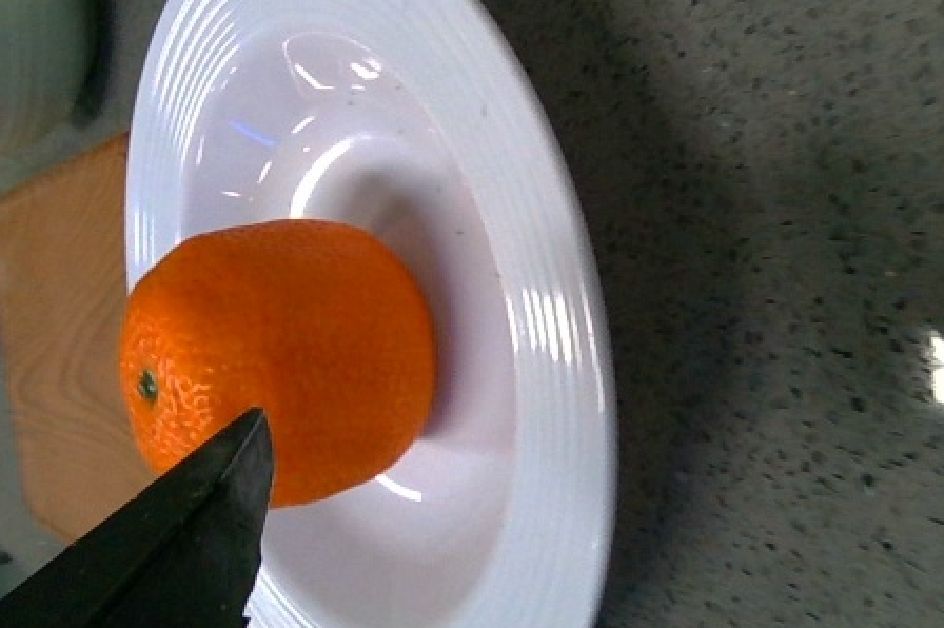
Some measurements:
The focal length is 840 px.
Input: Distance of the plate at (331, 79) from the gripper fingertips?
Output: Approximately 5.8 inches.
Input: What is the current distance between the fingertips and the wooden board at (55, 230)?
Output: Approximately 16.1 inches.
